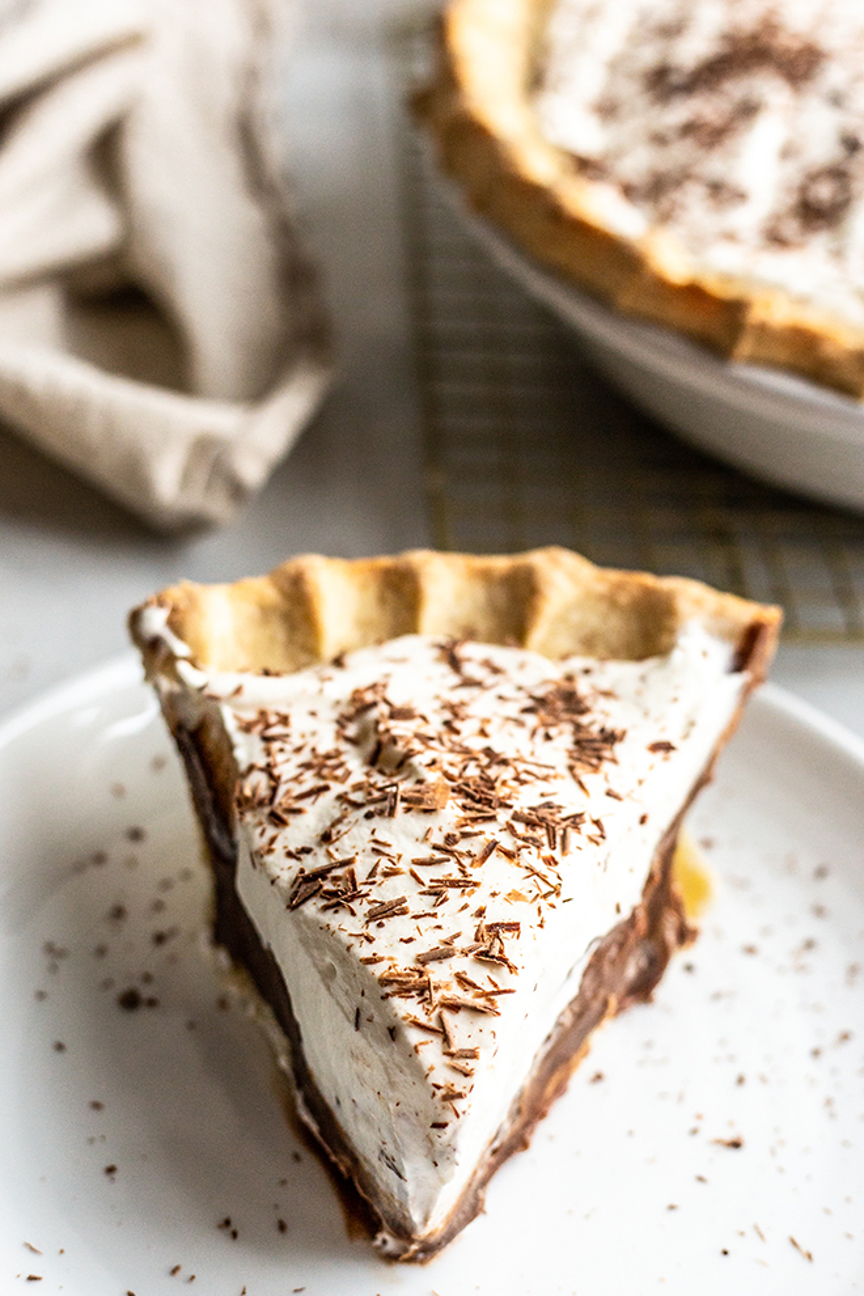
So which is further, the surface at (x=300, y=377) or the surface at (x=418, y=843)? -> The surface at (x=300, y=377).
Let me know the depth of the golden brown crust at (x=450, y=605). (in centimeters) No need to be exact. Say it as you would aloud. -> Thirty centimetres.
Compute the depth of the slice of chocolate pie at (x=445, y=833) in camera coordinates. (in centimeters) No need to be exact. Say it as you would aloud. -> Twenty-seven centimetres.
